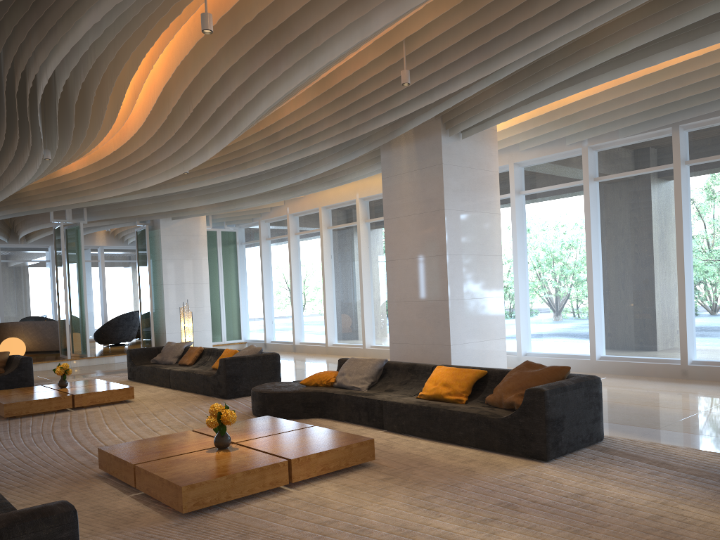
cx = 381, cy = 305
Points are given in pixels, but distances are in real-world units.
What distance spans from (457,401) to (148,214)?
12053 mm

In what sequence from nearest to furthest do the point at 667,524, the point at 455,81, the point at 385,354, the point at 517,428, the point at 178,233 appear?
the point at 667,524 < the point at 517,428 < the point at 455,81 < the point at 385,354 < the point at 178,233

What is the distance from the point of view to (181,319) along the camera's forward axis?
12399mm

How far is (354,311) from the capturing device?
1431cm

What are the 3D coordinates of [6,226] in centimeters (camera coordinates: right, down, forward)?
(-1107, -234, 1841)

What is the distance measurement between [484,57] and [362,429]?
3848mm

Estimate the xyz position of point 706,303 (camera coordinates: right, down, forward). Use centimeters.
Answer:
(449, -4, 860)

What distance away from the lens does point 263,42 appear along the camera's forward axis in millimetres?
6043

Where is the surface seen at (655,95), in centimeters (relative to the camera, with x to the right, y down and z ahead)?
(360, -276, 819)

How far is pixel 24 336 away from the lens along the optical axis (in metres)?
16.4

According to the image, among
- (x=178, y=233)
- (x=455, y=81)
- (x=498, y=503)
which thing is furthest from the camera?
(x=178, y=233)

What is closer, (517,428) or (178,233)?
(517,428)

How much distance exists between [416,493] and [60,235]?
13.1 m

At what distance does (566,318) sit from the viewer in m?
10.2

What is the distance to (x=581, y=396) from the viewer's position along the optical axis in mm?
5122

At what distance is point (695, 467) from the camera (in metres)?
4.51

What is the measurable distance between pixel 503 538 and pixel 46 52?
17.7ft

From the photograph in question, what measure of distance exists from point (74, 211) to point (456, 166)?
10.7m

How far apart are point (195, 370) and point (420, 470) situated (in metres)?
5.76

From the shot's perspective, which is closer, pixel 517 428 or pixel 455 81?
pixel 517 428

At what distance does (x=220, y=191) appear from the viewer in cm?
1311

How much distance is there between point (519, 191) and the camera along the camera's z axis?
10701mm
